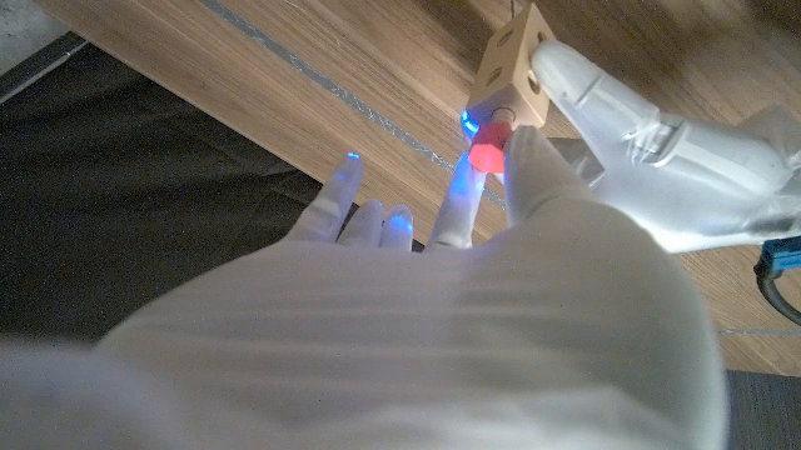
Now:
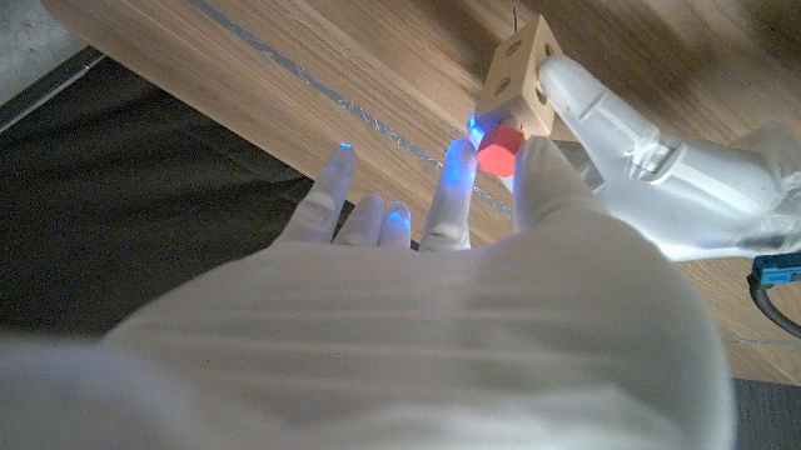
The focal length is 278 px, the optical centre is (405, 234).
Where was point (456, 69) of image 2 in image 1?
[451, 55]
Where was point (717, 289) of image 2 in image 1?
[706, 280]
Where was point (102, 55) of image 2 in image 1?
[84, 41]
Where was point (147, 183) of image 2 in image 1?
[132, 174]
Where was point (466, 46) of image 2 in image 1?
[462, 31]
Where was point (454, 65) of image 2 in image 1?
[450, 51]
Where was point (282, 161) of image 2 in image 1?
[275, 155]
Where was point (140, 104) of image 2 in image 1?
[121, 92]
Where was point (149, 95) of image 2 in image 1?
[131, 83]
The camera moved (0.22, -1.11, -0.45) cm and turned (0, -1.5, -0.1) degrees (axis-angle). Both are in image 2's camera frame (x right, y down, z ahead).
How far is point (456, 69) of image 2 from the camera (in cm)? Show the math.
Match in image 1: (451, 55)
Lens distortion: small, but non-square pixels can throw off triangulation
Depth ≈ 27.8 cm
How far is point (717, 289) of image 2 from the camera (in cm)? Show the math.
Match in image 1: (706, 280)
Lens distortion: small
Without the rotation = (706, 280) rotated by (0, 1.5, 0.1) degrees = (722, 282)
Shift in y = 282 - 289 = -7 px, too small to triangulate
Depth ≈ 40.5 cm
